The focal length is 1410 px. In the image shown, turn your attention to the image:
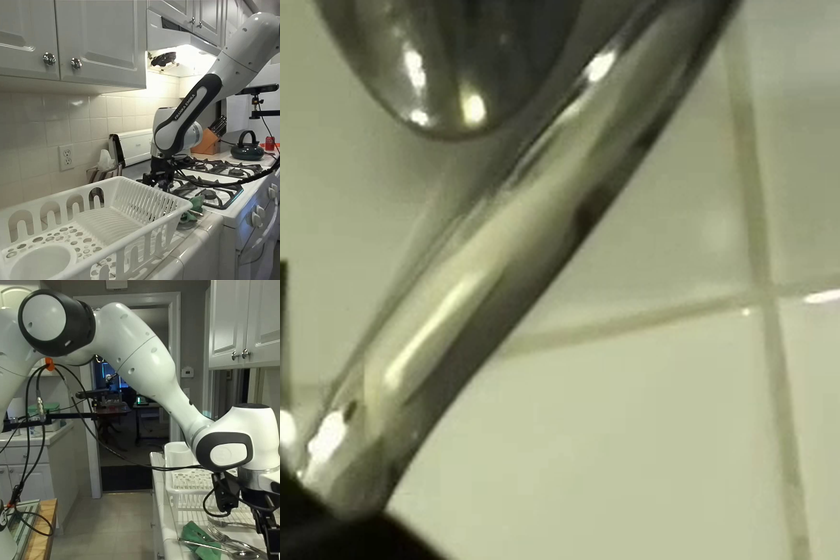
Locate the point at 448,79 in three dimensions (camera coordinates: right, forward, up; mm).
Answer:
(-12, 152, 22)

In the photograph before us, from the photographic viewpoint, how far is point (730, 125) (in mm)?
190

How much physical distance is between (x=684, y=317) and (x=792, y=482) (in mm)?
38

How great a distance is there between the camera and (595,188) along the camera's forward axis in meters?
0.19

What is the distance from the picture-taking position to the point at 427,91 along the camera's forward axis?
0.499 feet

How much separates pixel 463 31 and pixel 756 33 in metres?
0.05

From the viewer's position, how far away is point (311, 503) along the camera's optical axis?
0.11 metres

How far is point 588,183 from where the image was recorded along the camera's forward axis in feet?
0.63

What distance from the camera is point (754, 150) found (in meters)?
0.19

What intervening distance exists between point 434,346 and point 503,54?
0.06 metres

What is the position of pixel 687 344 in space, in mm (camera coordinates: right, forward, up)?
(18, 211, -9)

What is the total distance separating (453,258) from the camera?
7.74 inches

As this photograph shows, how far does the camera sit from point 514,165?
189 millimetres

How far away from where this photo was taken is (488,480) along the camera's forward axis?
0.22m

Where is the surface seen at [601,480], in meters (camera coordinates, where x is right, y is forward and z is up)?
(0.006, 0.225, -0.031)

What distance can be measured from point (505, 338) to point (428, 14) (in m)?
0.07
